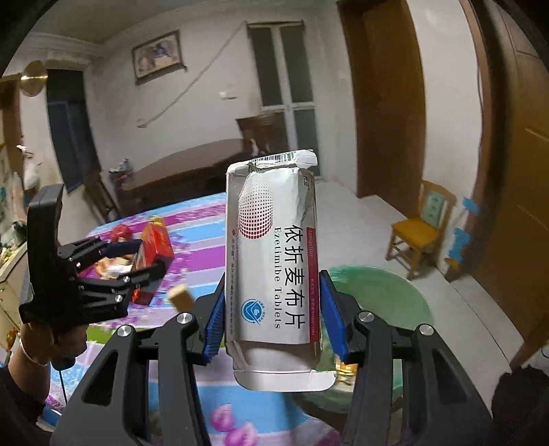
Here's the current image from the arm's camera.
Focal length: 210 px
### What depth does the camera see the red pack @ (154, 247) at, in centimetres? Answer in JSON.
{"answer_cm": 18.9}

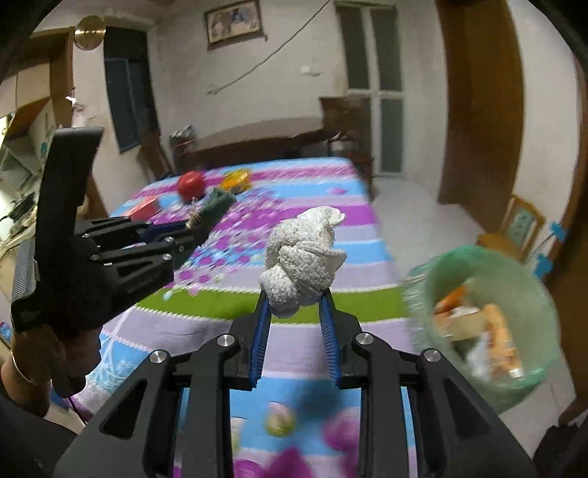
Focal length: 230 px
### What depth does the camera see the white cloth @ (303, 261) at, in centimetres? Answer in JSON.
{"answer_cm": 11.8}

